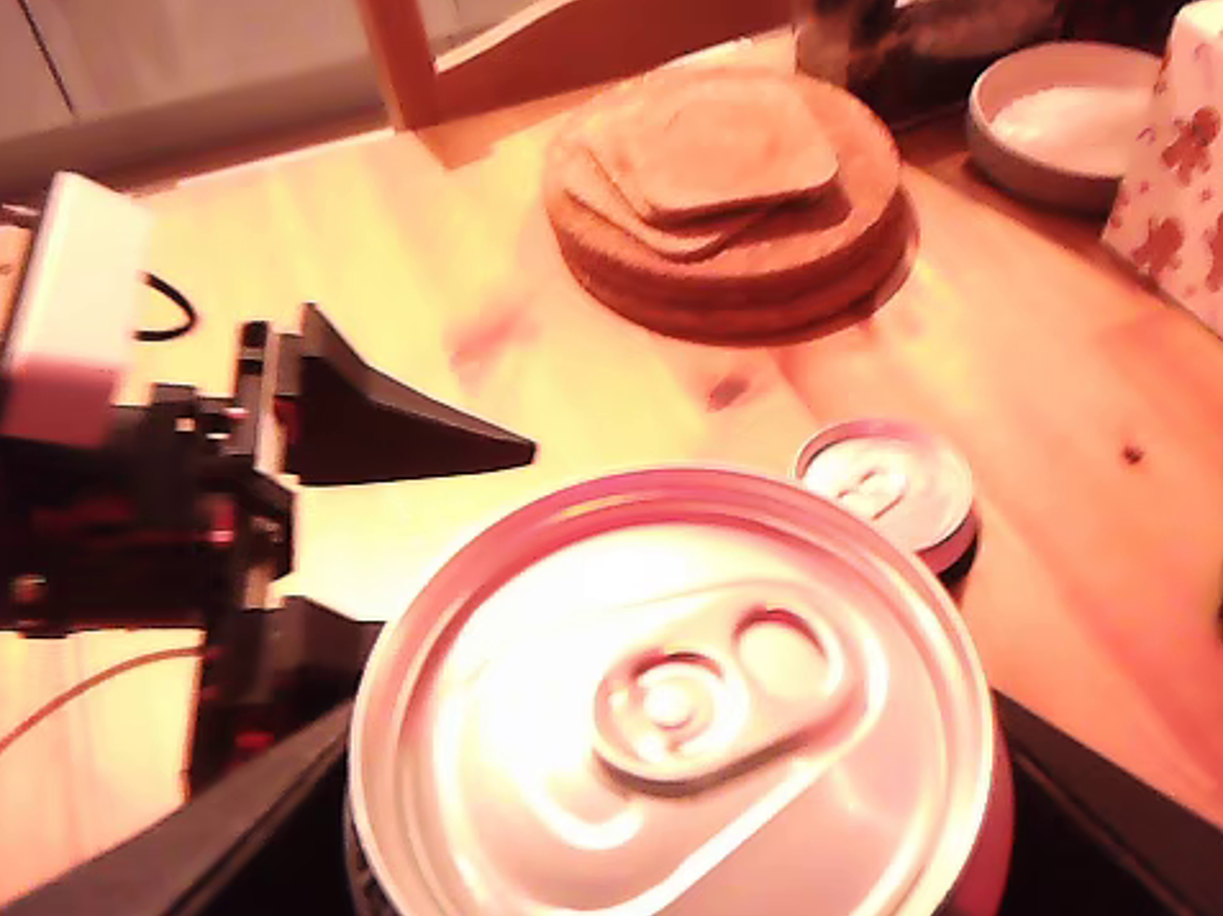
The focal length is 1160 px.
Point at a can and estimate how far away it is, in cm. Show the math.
Pixel: (680, 806)
Endpoints: (349, 778), (1008, 778)
Apparent span = 1008 − 349 = 659 px
Actual span ≈ 5.5 cm
Distance from the camera = focal length × actual span / apparent span = 1160 × 5.5 / 659 = 9.7 cm
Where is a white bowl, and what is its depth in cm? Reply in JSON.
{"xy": [1062, 109], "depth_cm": 65.4}
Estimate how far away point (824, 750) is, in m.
0.097
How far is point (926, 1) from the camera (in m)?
0.662
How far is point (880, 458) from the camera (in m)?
0.358
